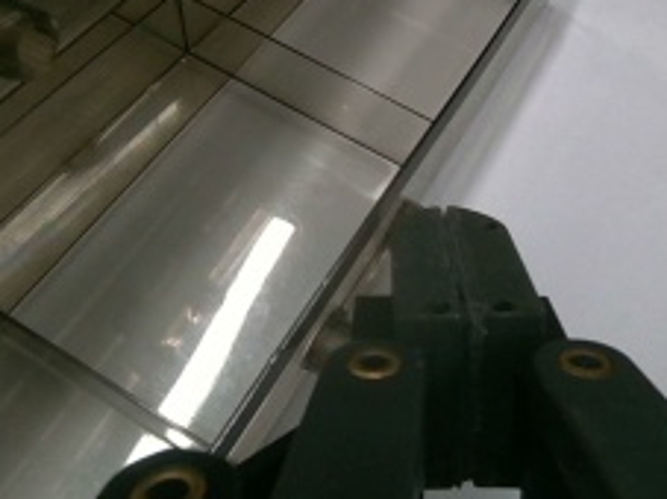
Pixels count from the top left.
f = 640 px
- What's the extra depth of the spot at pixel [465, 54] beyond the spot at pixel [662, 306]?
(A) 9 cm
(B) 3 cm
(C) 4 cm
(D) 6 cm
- (B) 3 cm
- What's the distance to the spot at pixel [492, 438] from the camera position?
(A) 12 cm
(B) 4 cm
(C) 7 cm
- (C) 7 cm
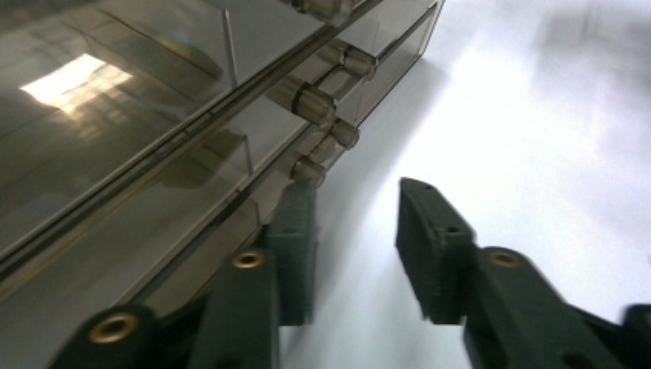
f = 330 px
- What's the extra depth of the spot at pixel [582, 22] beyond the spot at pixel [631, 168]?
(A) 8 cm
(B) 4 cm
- (A) 8 cm
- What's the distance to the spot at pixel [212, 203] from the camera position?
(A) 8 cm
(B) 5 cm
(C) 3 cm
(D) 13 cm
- (A) 8 cm
